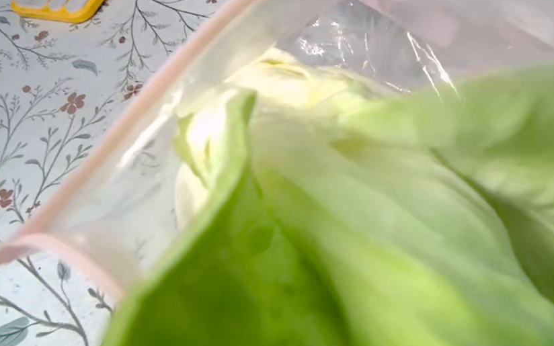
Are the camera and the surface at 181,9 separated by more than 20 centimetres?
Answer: Yep
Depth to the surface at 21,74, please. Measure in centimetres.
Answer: Approximately 42.4 centimetres.
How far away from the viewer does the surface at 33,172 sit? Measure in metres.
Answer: It's 0.361 metres away.
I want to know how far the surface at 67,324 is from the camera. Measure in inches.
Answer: About 11.5 inches from the camera.
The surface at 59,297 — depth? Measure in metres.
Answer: About 0.302 metres.
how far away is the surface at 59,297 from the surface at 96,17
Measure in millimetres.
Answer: My estimate is 242 millimetres.
